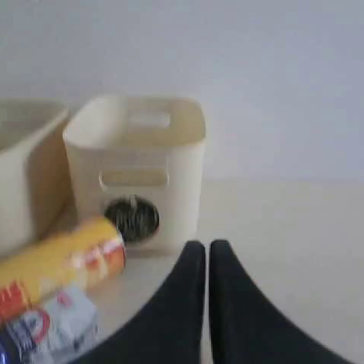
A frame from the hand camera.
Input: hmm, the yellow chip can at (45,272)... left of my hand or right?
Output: left
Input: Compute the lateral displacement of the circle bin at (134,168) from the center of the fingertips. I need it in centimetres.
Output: left: 8.6 cm
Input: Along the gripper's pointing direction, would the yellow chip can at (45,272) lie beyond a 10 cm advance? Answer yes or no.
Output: yes
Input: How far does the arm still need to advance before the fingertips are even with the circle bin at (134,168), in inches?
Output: 11.8 in
